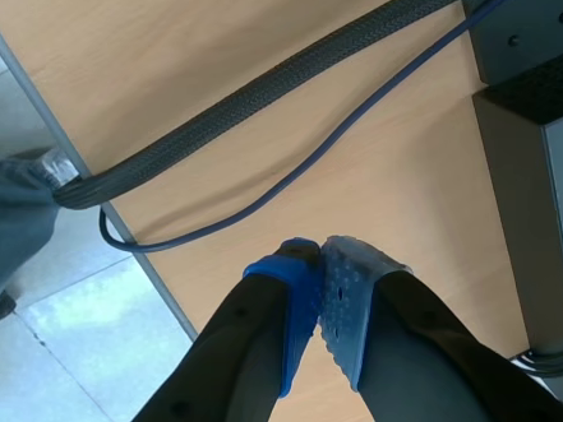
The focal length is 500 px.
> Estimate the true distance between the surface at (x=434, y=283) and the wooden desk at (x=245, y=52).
about 21 centimeters
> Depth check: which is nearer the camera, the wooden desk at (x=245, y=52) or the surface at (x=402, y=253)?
the wooden desk at (x=245, y=52)
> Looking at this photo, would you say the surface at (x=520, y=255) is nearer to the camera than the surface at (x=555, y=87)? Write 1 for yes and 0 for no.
0
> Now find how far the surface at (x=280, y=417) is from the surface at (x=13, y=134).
about 86 centimeters
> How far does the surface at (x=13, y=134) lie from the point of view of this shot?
about 99 centimeters
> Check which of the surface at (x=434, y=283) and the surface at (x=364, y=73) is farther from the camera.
the surface at (x=434, y=283)
